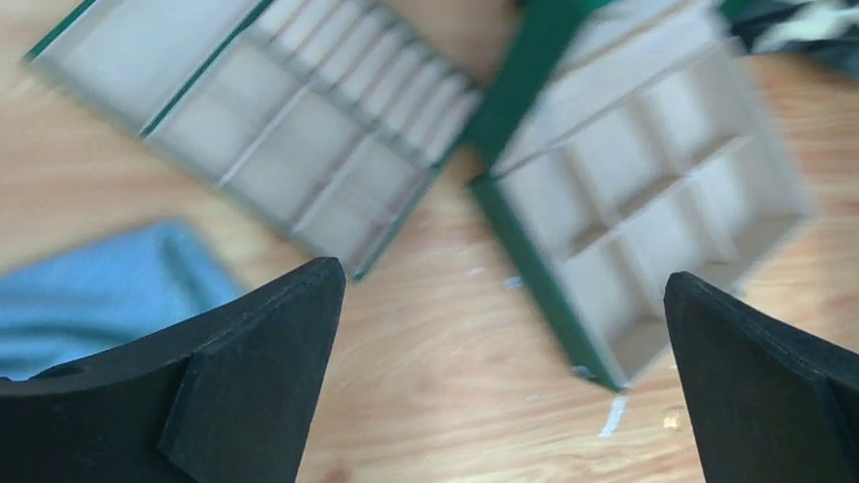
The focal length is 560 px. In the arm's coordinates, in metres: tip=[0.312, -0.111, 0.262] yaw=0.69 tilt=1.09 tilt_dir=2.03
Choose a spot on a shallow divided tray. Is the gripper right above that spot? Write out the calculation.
Shallow divided tray: pixel (230, 47)
Spot straight below the gripper: (358, 287)
Error right in the picture ≈ -0.092 m
Error up in the picture ≈ 0.150 m
Picture right, in the arm's axes = (cos(yaw), sin(yaw)) = (cos(0.69), sin(0.69)) = (0.771, 0.637)
Picture up, in the arm's axes = (-sin(yaw), cos(yaw)) = (-0.637, 0.771)
Move = error right * picture right + error up * picture up = -0.092 * (0.771, 0.637) + 0.150 * (-0.637, 0.771) = (-0.166, 0.057) m
Target = tip + move = (0.312, -0.111) + (-0.166, 0.057) = (0.146, -0.054) m
Length of the move = sqrt((-0.166)^2 + 0.057^2) = 0.176 m
Lined up (within 0.02 m)? 0.176 >= 0.02, so no
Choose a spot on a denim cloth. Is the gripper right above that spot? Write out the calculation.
Denim cloth: pixel (109, 292)
Spot straight below the gripper: (358, 287)
Error right in the picture ≈ -0.134 m
Error up in the picture ≈ -0.006 m
Picture right, in the arm's axes = (cos(yaw), sin(yaw)) = (cos(0.69), sin(0.69)) = (0.771, 0.637)
Picture up, in the arm's axes = (-sin(yaw), cos(yaw)) = (-0.637, 0.771)
Move = error right * picture right + error up * picture up = -0.134 * (0.771, 0.637) + (-0.006) * (-0.637, 0.771) = (-0.099, -0.090) m
Target = tip + move = (0.312, -0.111) + (-0.099, -0.090) = (0.213, -0.201) m
Length of the move = sqrt((-0.099)^2 + (-0.090)^2) = 0.134 m
Lined up (within 0.02 m)? 0.134 >= 0.02, so no
